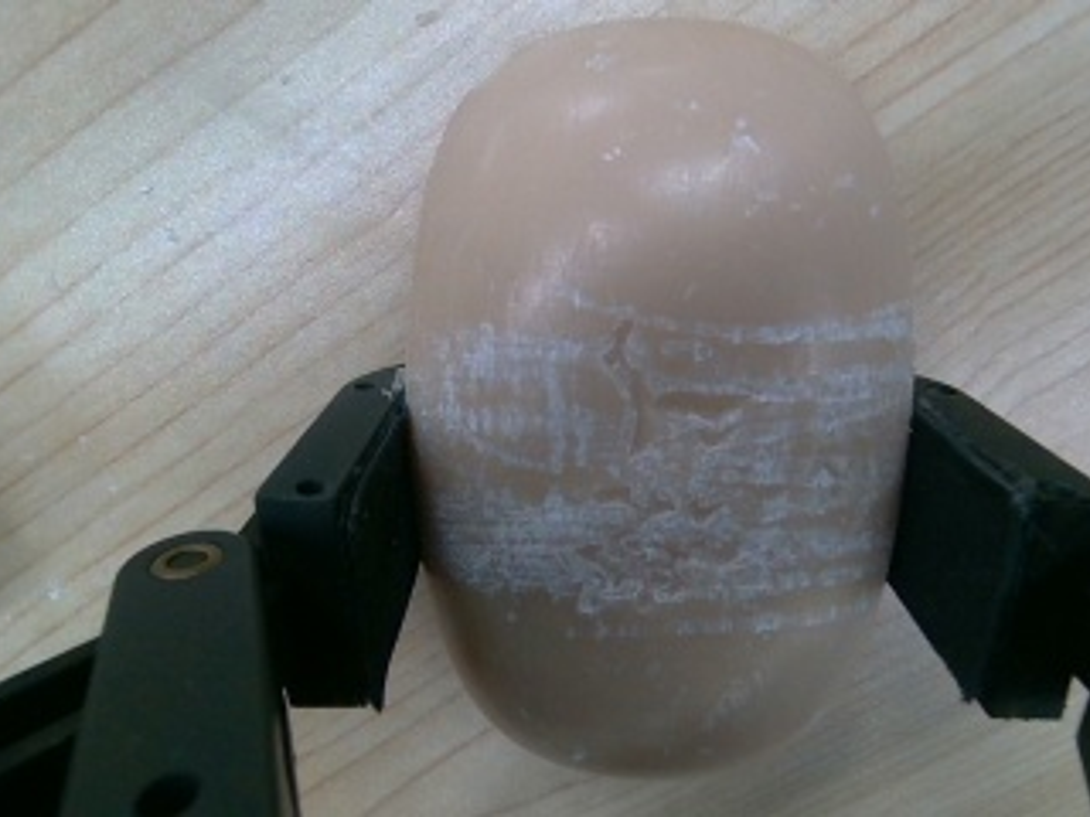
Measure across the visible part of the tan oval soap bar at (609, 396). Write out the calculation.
True span ~ 4.9 cm
Opposite edges: (410, 396), (907, 396)
Span in the image = 907 - 410 = 497 px
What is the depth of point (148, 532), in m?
0.107
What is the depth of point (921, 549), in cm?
7.6
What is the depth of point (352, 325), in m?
0.099
